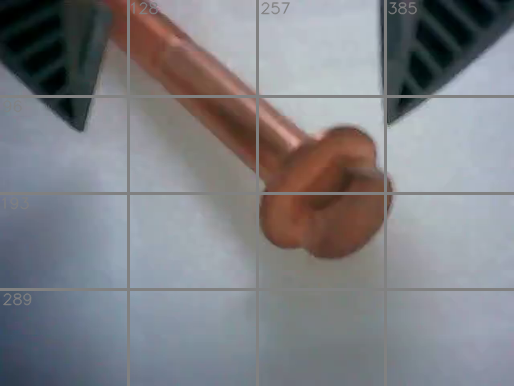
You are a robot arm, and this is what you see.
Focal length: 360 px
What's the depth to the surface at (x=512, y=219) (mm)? Somewhere near 128 millimetres.
